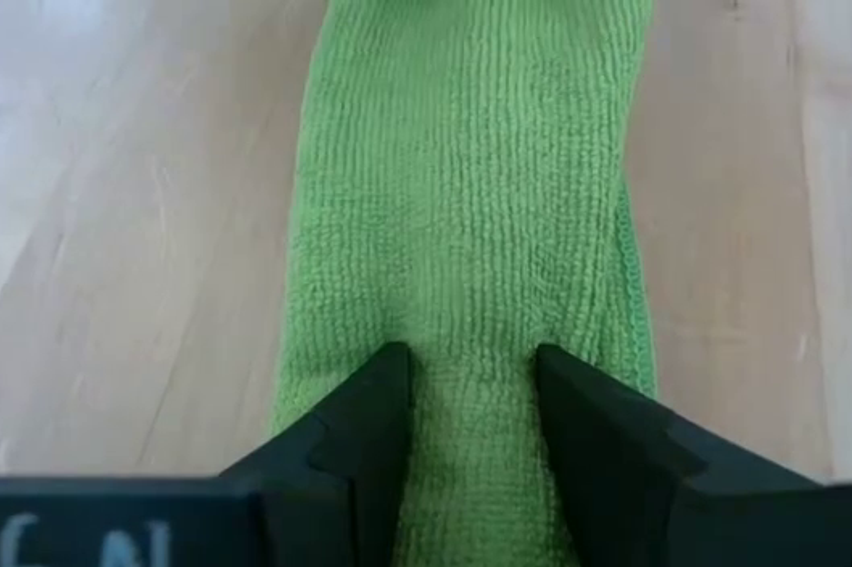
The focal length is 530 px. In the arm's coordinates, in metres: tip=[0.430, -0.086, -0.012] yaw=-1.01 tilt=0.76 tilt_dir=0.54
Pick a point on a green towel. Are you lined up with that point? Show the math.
Green towel: pixel (464, 252)
Going straight down, the gripper lands at: (461, 379)
Offset right in the image ≈ 0.000 m
Offset up in the image ≈ 0.025 m
Image right, in the arm's axes = (cos(yaw), sin(yaw)) = (cos(-1.01), sin(-1.01)) = (0.532, -0.847)
Image up, in the arm's axes = (-sin(yaw), cos(yaw)) = (0.847, 0.532)
Move = offset right × image right + offset up × image up = 0.000 × (0.532, -0.847) + 0.025 × (0.847, 0.532) = (0.021, 0.013) m
Goal = tip + move = (0.430, -0.086) + (0.021, 0.013) = (0.451, -0.073) m
Distance to move = √(0.021² + 0.013²) = 0.025 m
Lined up (within 0.02 m)? 0.025 ≥ 0.02, so no
